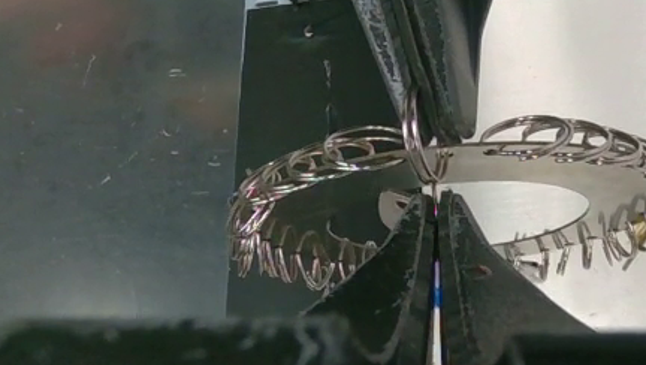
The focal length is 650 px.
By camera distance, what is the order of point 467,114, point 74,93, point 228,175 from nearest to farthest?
point 467,114 → point 228,175 → point 74,93

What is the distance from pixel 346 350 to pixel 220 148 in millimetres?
436

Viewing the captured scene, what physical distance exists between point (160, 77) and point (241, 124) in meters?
0.079

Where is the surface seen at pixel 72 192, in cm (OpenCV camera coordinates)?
(-17.0, 0.5, 48.8)

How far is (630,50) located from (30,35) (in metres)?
0.453

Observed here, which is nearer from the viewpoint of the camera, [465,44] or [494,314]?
[494,314]

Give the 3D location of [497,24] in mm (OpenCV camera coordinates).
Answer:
(124, -112, 439)

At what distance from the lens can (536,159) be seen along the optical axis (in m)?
0.149

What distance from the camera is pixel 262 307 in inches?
16.80

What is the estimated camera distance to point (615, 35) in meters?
0.414

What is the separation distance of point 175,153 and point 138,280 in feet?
0.289

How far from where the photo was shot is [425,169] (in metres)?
0.154

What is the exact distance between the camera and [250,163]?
456 millimetres

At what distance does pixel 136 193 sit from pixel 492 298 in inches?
16.42

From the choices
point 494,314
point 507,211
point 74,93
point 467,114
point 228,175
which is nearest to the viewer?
point 494,314

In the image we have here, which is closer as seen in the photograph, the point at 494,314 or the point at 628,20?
the point at 494,314

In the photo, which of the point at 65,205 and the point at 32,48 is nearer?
the point at 65,205

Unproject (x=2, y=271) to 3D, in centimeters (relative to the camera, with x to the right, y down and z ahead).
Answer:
(-21.0, 5.8, 48.4)

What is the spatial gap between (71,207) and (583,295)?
34.9 centimetres

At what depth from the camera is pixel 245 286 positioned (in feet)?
1.422

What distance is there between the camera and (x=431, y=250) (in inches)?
4.27

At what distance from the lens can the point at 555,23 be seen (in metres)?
0.429

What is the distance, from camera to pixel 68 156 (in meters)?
0.498
